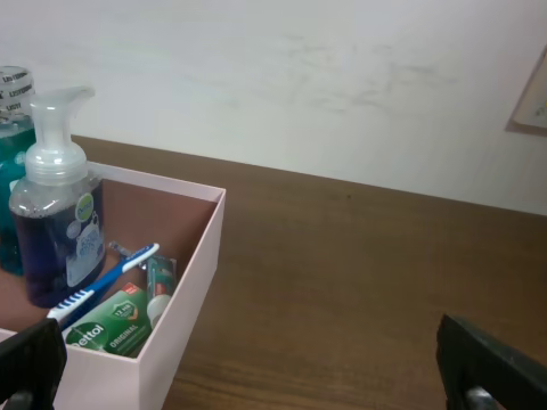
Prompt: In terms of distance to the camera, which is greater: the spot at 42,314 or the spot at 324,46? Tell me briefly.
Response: I think the spot at 324,46.

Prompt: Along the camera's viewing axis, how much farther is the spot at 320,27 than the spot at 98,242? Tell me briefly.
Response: The gap is 207 mm.

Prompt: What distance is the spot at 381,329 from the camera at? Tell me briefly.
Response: 348 mm, roughly.

